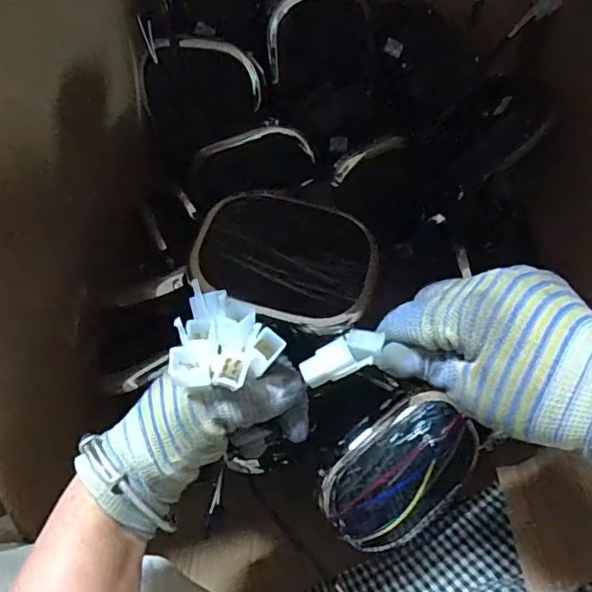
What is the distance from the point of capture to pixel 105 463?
0.287 meters

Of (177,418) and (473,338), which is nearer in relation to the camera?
(473,338)

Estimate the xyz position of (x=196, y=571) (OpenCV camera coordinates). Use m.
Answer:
(-0.085, 0.235, 0.467)

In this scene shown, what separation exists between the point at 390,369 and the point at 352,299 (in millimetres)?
124

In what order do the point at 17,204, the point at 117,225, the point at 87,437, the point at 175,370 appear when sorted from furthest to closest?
the point at 117,225 → the point at 17,204 → the point at 87,437 → the point at 175,370

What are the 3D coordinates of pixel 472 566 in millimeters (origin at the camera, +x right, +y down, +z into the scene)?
(150, 231, 467)

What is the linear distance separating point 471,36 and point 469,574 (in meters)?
0.557

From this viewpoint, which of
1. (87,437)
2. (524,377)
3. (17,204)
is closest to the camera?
(524,377)

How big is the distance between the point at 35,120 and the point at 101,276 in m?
0.163

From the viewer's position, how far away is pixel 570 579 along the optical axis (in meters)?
0.406

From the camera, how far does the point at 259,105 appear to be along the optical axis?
1.925ft

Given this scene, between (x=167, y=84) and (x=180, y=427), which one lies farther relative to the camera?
(x=167, y=84)

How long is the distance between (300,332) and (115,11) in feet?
1.257

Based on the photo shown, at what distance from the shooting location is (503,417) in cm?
24.8

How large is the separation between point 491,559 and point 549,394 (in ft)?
0.978

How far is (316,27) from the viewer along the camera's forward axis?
576 mm

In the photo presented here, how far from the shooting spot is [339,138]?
2.004 feet

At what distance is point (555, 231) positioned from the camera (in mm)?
500

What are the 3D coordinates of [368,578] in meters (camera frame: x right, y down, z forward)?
(0.063, 0.244, 0.473)

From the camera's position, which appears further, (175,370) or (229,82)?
(229,82)

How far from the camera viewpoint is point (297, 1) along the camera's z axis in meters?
0.566

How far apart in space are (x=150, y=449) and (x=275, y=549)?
0.856 ft

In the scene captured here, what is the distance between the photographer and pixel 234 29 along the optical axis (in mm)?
607
